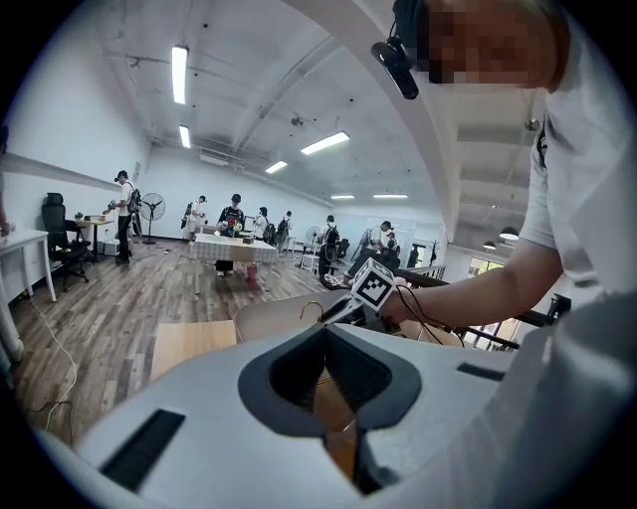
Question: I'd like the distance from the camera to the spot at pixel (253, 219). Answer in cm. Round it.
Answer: 439 cm.

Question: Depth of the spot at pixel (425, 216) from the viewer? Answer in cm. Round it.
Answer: 484 cm.

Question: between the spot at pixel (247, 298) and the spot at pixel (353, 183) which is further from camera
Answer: The spot at pixel (353, 183).

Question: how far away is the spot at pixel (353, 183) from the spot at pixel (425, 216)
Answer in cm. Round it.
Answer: 313 cm.

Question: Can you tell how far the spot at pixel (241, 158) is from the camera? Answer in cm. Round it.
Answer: 424 cm.

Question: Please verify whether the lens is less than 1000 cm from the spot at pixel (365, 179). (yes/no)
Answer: Yes.

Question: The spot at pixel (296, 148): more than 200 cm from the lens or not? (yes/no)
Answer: Yes.

